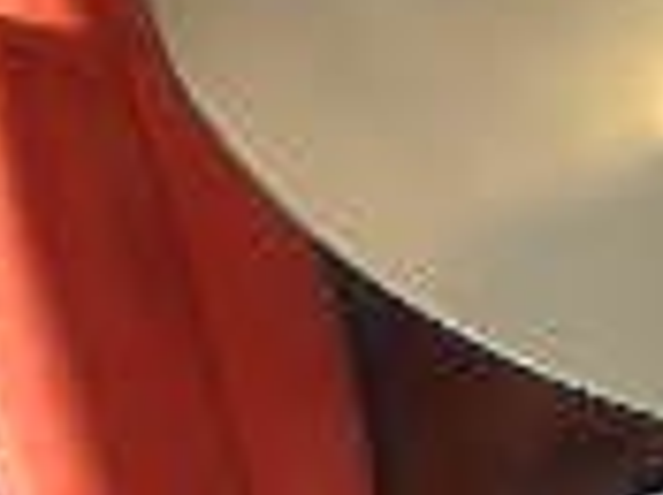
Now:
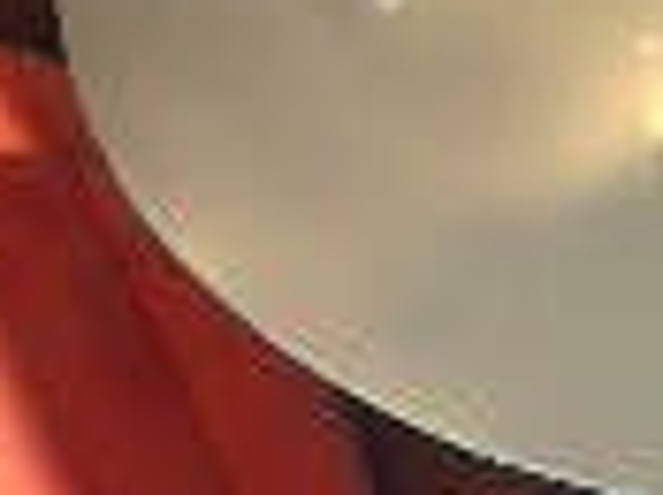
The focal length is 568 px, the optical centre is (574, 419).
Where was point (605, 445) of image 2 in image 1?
[589, 336]
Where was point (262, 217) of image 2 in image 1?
[298, 92]
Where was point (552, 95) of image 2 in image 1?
[582, 15]
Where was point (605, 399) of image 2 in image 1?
[586, 302]
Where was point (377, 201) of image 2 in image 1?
[405, 90]
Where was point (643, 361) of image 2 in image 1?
[628, 271]
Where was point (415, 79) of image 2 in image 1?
out of view
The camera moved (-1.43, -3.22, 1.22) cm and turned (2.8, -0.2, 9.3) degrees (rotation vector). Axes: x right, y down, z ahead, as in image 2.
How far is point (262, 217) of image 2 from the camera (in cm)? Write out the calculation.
Same point in image 1: (298, 92)
Lens distortion: too large to triangulate
Estimated depth ≈ 23.8 cm
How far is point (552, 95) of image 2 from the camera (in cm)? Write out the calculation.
Same point in image 1: (582, 15)
Lens distortion: too large to triangulate
Estimated depth ≈ 21.1 cm
